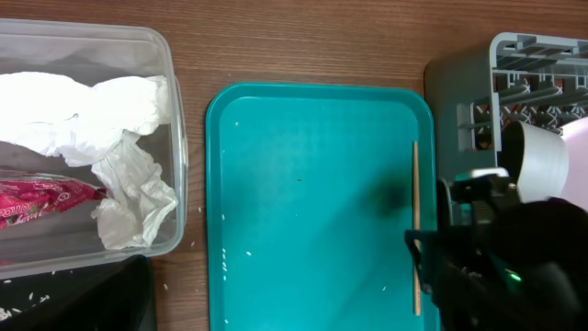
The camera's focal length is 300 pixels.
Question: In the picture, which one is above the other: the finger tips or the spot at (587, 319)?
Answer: the finger tips

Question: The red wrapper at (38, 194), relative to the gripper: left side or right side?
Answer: left

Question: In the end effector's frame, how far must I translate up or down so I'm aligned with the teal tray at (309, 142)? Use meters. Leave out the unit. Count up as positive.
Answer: -0.069

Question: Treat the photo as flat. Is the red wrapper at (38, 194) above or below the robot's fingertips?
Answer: above

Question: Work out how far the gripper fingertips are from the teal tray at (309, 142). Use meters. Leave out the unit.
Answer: 0.296

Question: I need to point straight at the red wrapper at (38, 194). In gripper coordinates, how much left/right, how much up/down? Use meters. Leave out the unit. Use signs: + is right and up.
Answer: [-0.210, -0.055]

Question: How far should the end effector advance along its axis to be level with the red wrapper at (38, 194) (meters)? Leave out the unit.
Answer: 0.136

